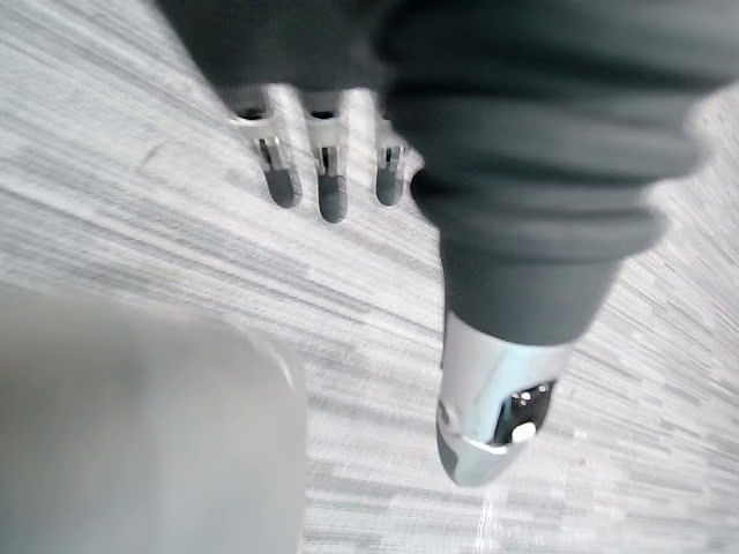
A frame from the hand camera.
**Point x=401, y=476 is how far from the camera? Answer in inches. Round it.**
24 inches

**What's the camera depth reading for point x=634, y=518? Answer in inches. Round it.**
38 inches

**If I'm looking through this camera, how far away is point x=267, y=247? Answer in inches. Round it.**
21 inches

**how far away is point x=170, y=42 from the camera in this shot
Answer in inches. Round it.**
19 inches

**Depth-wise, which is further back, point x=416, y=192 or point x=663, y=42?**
point x=416, y=192

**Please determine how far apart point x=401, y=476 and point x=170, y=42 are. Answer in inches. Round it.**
30 inches

